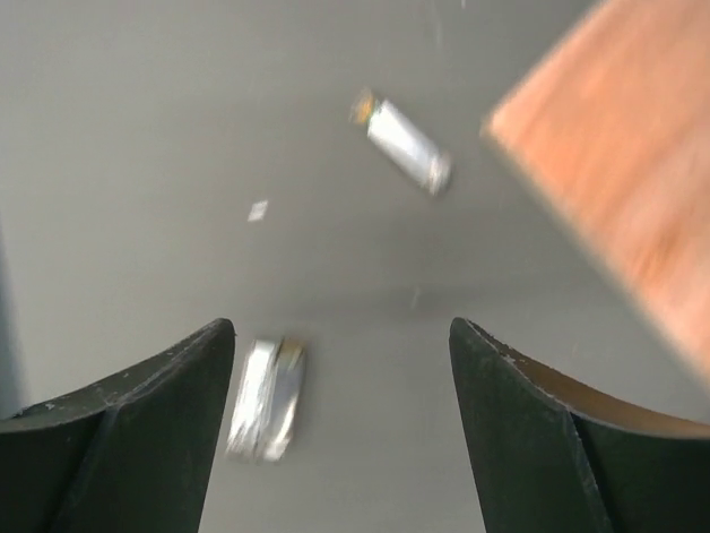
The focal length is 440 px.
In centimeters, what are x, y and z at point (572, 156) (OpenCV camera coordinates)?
(10.6, -5.3, 21.6)

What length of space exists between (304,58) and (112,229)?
12.0 cm

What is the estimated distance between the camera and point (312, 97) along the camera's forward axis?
20.9 cm

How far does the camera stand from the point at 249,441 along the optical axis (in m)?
0.216

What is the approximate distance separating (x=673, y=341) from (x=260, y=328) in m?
0.223

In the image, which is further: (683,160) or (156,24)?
(683,160)

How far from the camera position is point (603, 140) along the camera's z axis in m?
0.217

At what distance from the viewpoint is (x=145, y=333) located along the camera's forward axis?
212 mm

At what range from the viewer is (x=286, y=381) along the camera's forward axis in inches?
8.48

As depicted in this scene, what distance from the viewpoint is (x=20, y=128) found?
0.196 meters

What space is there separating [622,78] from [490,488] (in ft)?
0.673

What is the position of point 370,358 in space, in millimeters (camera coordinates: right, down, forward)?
(8, 47, 226)

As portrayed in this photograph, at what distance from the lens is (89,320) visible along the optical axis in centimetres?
20.9

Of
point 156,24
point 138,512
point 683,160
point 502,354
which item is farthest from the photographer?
point 683,160

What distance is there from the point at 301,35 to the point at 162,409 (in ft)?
0.588

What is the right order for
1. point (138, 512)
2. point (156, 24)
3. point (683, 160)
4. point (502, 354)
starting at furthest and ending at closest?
point (683, 160) > point (156, 24) > point (502, 354) > point (138, 512)

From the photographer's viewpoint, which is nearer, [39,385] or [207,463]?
[207,463]

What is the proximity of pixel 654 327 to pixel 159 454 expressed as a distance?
0.255 m

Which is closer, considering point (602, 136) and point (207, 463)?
point (207, 463)

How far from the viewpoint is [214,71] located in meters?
0.203

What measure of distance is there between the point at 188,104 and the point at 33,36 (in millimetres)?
70

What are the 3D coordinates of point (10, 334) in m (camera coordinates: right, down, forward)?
(-0.163, 0.032, 0.206)

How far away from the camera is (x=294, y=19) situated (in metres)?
0.204
